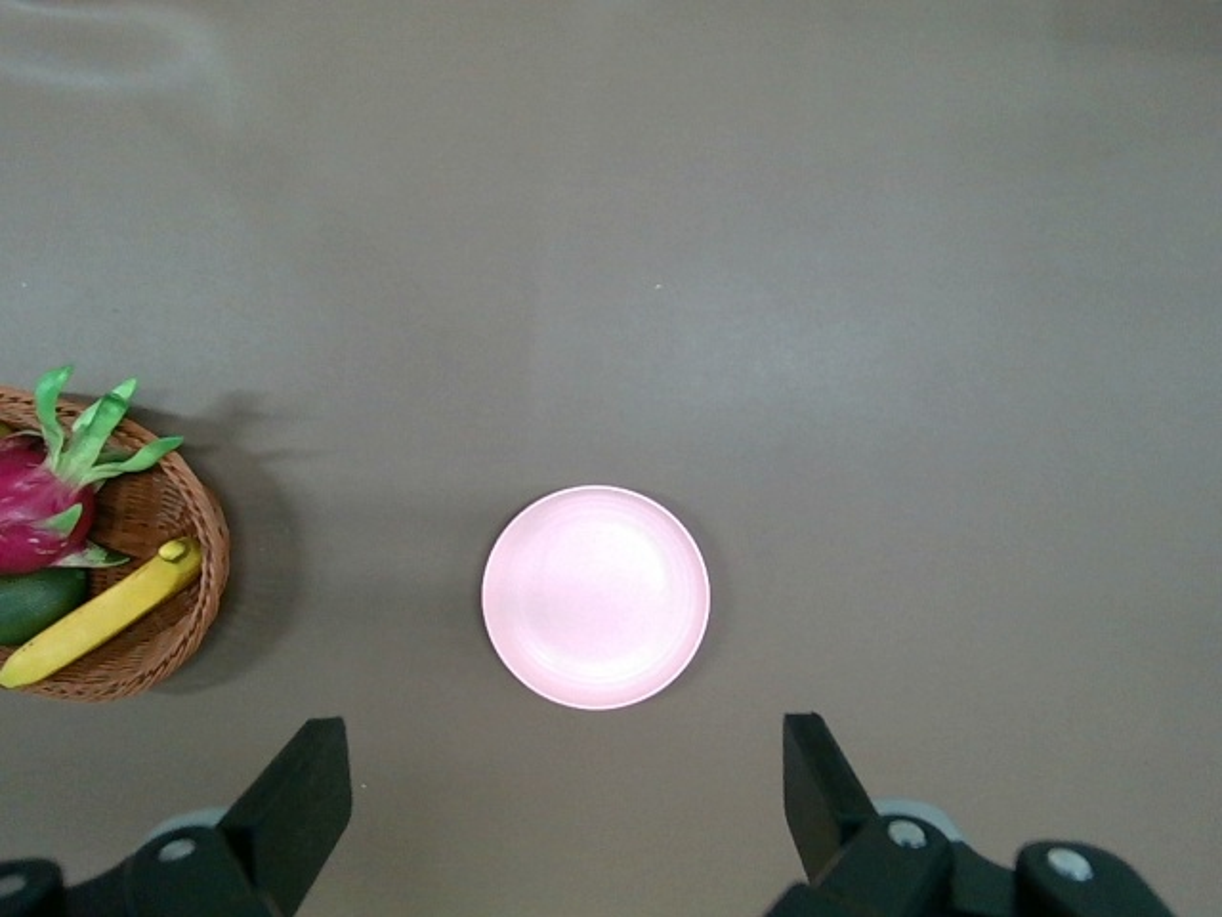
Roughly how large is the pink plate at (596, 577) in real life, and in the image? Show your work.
Real span ≈ 19.6 cm
Opposite edges: (484, 597), (709, 597)
Span in the image = 709 - 484 = 225 px
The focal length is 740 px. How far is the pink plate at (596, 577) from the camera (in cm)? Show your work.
Depth = focal length · real span / span in the image = 740 · 19.6 / 225 = 64.5 cm
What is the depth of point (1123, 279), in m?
0.640
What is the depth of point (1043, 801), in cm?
67.0
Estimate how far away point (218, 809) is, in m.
0.683
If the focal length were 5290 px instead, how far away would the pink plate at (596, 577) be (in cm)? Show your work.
Depth = focal length · real span / span in the image = 5290 · 19.6 / 225 = 460.8 cm
